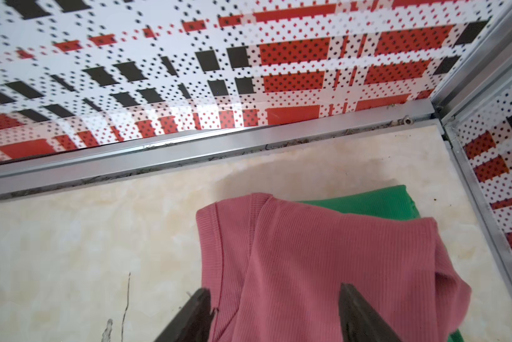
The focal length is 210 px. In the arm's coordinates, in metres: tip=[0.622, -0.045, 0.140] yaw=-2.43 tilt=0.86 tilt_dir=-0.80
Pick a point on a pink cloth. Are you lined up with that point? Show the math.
Pink cloth: pixel (282, 251)
Where the gripper would land, going straight down: (276, 295)
Gap right in the picture ≈ 0.004 m
Gap up in the picture ≈ 0.026 m
Picture right, in the arm's axes = (cos(yaw), sin(yaw)) = (cos(-2.43), sin(-2.43)) = (-0.757, -0.653)
Picture up, in the arm's axes = (-sin(yaw), cos(yaw)) = (0.653, -0.757)
Move = gap right × picture right + gap up × picture up = 0.004 × (-0.757, -0.653) + 0.026 × (0.653, -0.757) = (0.014, -0.022) m
New position = tip + move = (0.622, -0.045) + (0.014, -0.022) = (0.636, -0.067) m
Distance to move = √(0.014² + (-0.022)²) = 0.026 m
Lined up (within 0.02 m)? 0.026 ≥ 0.02, so no
